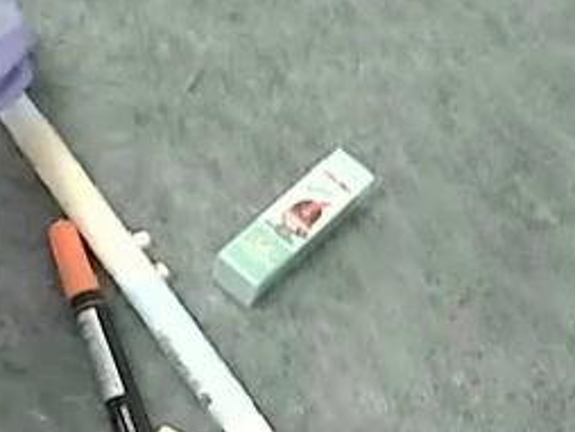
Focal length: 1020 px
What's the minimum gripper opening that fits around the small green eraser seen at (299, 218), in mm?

20 millimeters

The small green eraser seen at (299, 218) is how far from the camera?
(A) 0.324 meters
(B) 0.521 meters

A

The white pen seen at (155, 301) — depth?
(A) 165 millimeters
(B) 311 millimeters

B

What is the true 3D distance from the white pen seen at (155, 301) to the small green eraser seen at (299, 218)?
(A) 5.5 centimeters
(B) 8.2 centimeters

A

